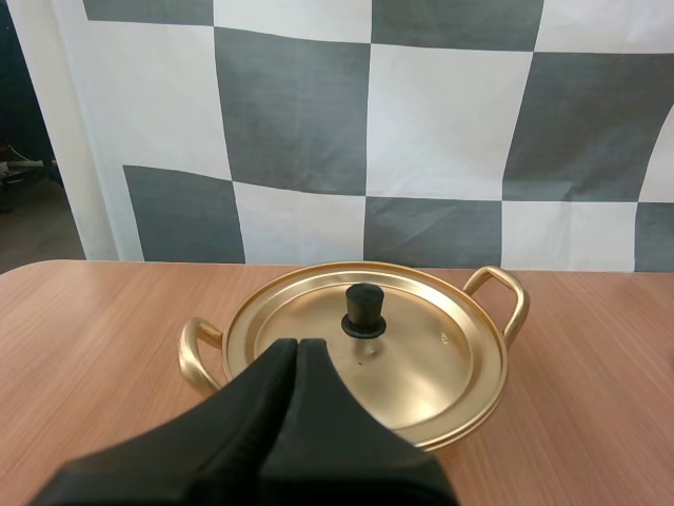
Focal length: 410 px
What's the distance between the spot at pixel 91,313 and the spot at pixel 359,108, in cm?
Just about 33.4 cm.

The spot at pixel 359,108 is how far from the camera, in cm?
Looks like 43.3 cm.

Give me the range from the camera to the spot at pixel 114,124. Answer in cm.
47.6 cm from the camera.

